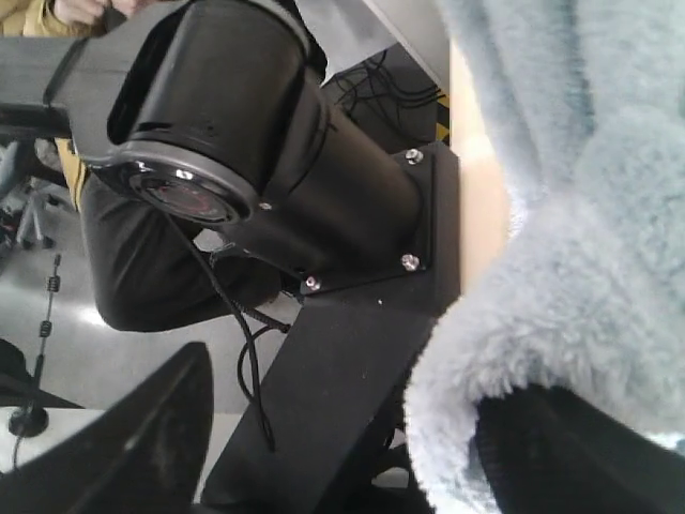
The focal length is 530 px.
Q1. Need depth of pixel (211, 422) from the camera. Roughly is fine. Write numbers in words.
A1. eleven centimetres

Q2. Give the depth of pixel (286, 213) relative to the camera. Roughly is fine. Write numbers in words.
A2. twenty-five centimetres

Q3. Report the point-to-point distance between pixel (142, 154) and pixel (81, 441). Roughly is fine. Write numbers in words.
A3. sixteen centimetres

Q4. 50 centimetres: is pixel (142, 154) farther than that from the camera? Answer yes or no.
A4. no

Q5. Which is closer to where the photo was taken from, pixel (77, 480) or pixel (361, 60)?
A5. pixel (77, 480)

